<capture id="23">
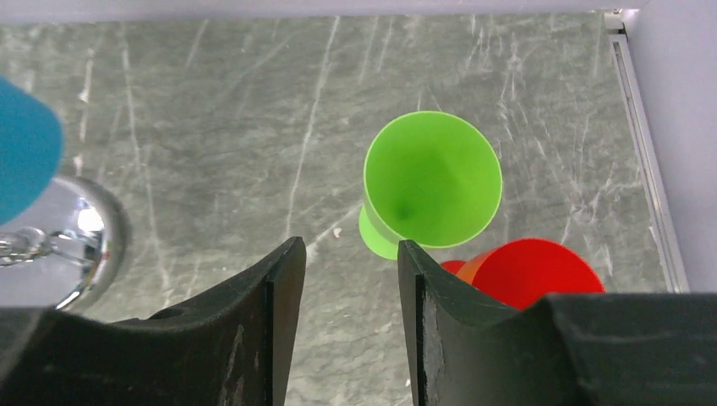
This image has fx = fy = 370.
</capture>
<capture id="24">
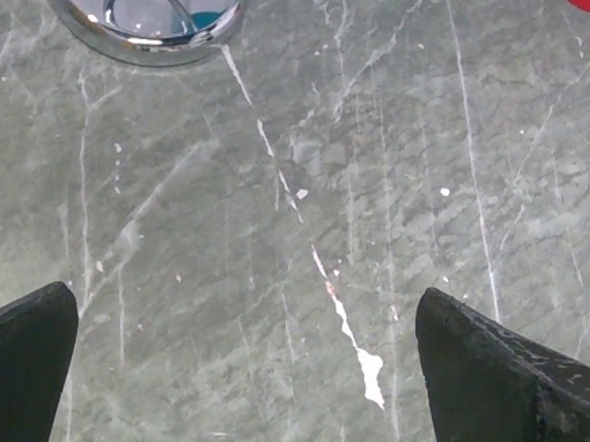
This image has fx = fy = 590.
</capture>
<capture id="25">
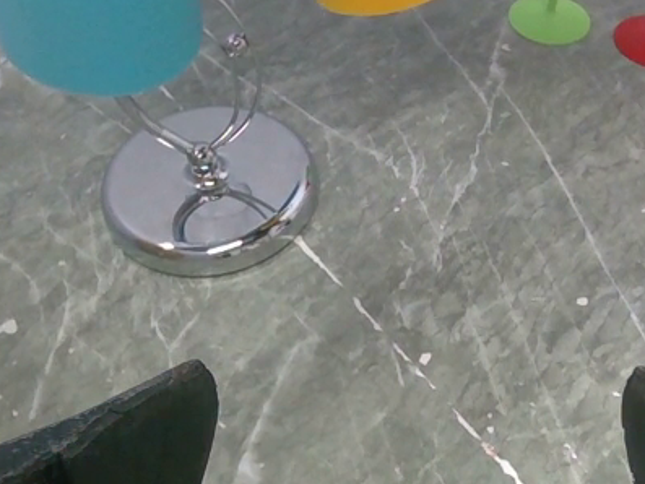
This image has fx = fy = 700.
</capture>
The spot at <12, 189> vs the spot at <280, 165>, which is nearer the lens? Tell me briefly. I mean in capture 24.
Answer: The spot at <12, 189> is closest.
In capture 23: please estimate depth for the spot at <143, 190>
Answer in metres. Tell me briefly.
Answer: The camera is 0.369 m from the spot at <143, 190>.
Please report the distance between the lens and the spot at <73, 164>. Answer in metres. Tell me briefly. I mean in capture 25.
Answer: The depth is 0.555 m.
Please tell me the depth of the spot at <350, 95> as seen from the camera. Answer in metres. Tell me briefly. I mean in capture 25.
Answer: 0.580 m.
